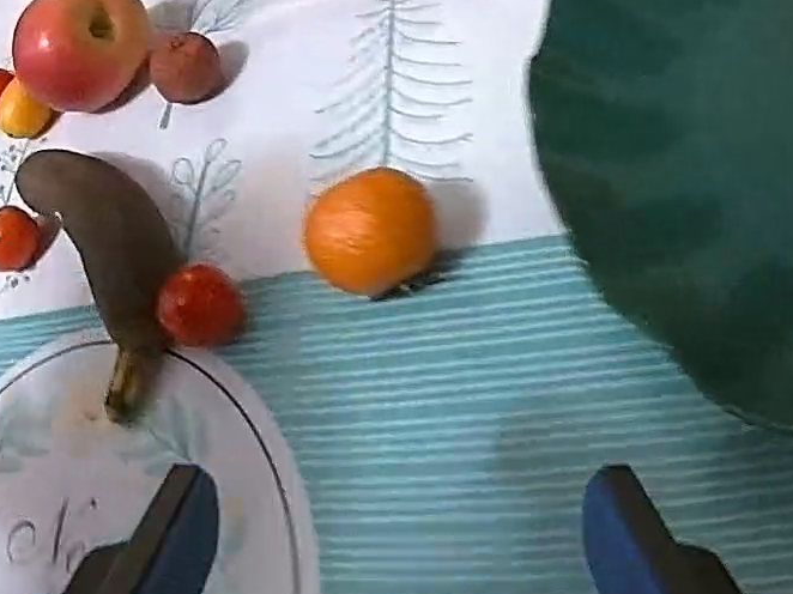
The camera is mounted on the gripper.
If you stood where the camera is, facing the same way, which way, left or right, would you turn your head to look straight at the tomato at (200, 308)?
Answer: Left
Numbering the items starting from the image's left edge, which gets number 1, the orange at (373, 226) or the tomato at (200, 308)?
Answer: The tomato
